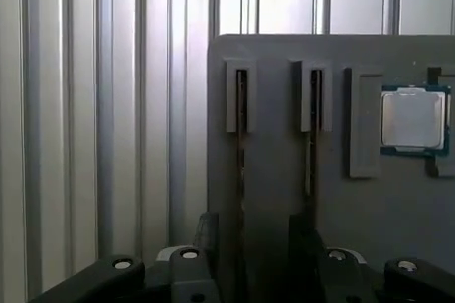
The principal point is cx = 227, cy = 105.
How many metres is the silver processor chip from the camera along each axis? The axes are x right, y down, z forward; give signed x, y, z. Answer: (0.096, 0.003, 0.202)
